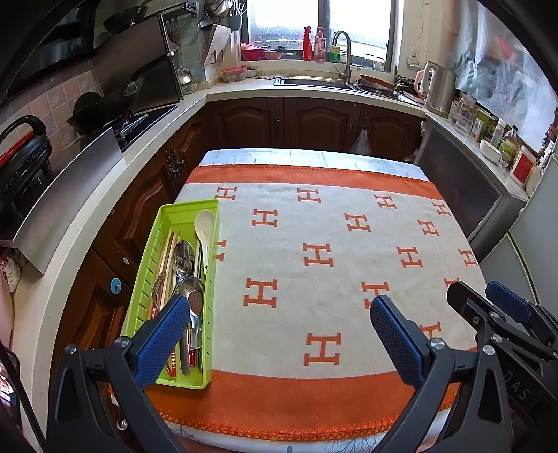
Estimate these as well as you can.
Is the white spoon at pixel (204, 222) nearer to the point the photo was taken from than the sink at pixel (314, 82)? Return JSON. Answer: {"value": true}
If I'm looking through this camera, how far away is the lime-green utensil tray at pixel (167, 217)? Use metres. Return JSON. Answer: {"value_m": 0.369}
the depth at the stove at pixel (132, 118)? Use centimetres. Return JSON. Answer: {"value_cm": 54.3}
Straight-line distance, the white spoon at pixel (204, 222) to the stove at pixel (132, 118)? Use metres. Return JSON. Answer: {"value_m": 0.581}
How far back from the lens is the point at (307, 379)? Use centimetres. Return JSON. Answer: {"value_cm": 21.9}
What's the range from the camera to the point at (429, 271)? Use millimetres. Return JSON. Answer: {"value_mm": 311}
